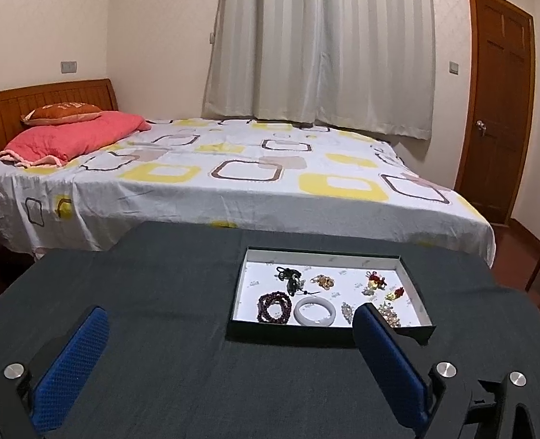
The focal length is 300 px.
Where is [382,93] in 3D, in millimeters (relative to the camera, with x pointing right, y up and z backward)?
(812, 875, -1851)

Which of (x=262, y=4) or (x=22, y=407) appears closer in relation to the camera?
(x=22, y=407)

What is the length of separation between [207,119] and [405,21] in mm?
1677

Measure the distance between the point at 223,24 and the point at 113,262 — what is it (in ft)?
6.186

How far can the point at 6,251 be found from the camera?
3.264 ft

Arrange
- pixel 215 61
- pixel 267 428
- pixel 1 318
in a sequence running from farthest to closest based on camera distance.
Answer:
pixel 215 61 → pixel 1 318 → pixel 267 428

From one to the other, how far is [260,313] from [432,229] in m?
0.573

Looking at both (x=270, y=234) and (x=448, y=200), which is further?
(x=448, y=200)

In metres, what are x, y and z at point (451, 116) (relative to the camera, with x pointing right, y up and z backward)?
(1.454, 0.799, -1.923)

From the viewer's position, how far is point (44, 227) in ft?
2.751

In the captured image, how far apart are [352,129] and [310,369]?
1.936m

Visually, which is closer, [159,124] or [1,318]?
[1,318]

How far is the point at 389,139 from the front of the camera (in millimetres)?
2041

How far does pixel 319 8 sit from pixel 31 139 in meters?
1.915

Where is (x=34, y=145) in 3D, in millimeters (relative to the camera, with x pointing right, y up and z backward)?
(-1060, 353, -1012)

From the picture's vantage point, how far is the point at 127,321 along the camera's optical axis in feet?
1.352

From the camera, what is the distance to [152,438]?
0.817ft

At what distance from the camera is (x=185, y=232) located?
2.366 feet

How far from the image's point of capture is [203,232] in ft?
2.407

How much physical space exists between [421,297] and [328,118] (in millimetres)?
1735

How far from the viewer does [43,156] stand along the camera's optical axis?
0.985 metres

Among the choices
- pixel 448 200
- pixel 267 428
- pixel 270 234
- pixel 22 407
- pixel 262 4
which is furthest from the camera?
pixel 262 4

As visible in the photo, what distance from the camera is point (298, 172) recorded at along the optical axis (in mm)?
966
